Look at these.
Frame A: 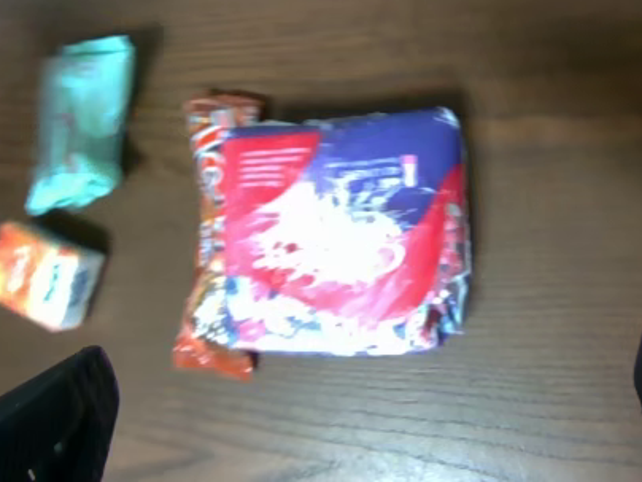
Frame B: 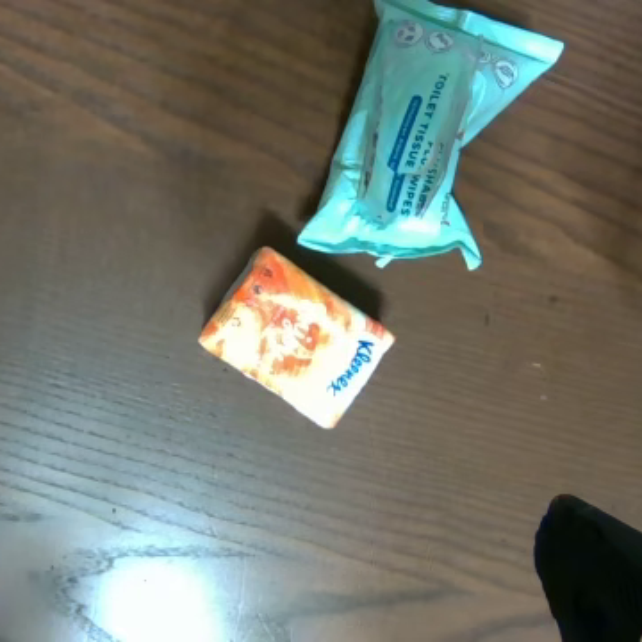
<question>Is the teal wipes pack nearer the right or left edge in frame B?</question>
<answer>right</answer>
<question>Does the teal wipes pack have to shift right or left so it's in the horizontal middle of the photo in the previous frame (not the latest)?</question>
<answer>right</answer>
